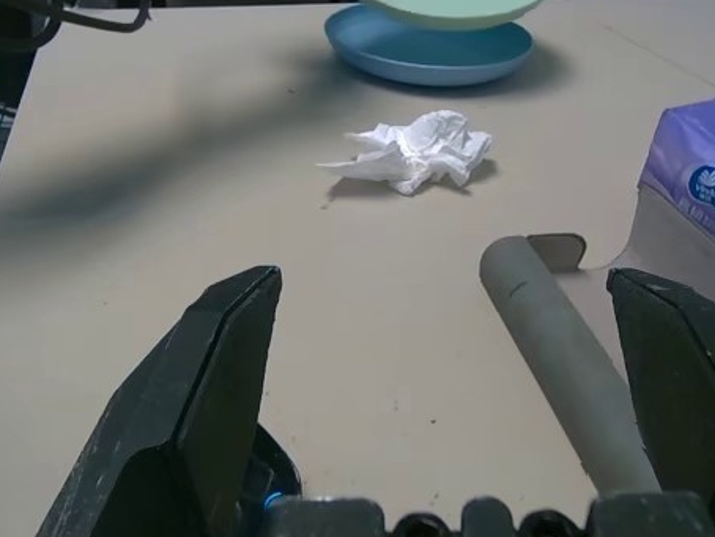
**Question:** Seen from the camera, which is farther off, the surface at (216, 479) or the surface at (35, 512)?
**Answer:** surface at (35, 512)

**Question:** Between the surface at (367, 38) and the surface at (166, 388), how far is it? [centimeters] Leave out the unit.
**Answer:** 52.8

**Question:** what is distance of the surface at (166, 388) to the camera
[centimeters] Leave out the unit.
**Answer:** 8.8

